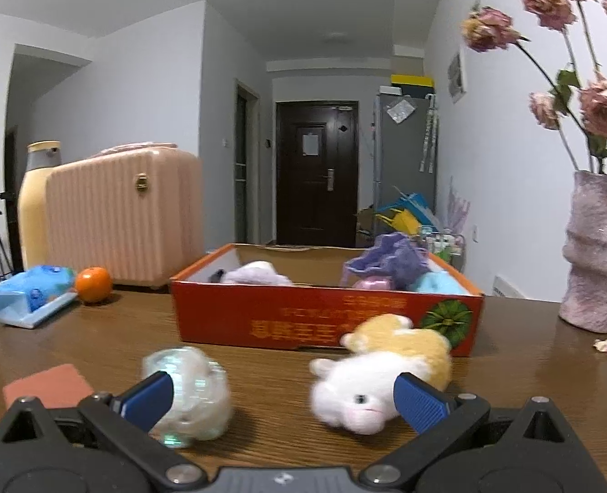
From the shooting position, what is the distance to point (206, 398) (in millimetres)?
186

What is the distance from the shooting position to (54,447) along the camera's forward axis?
0.150ft

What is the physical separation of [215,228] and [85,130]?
5.868 feet

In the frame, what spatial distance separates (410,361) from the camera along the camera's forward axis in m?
0.225

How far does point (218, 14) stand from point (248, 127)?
5.222 ft

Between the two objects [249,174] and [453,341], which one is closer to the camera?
[453,341]

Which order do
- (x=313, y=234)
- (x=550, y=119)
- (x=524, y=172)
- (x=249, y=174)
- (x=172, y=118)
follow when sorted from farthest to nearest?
1. (x=313, y=234)
2. (x=249, y=174)
3. (x=172, y=118)
4. (x=524, y=172)
5. (x=550, y=119)

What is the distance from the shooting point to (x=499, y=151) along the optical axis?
53.29 inches

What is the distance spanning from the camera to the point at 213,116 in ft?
9.534

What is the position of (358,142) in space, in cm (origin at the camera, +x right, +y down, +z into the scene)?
(78.4, -148.5, 461.1)

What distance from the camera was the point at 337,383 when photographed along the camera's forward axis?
0.217 metres

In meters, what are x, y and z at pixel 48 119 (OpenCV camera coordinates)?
(-2.875, -1.617, 2.902)

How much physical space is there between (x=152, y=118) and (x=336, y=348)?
3.018 metres

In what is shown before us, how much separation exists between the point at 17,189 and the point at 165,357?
4.764m

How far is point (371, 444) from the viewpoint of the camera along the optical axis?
0.202 m

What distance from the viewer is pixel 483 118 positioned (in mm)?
1542

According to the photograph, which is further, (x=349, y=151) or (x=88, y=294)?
(x=349, y=151)

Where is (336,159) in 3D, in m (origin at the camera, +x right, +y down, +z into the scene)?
(0.478, -1.239, 4.706)

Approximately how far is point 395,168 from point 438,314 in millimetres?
2765

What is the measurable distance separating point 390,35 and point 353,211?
2.506 metres

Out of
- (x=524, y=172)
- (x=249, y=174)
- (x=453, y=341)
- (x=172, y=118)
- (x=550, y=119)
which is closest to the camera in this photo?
(x=453, y=341)

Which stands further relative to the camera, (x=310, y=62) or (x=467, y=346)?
(x=310, y=62)

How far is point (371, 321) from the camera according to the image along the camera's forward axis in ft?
0.983
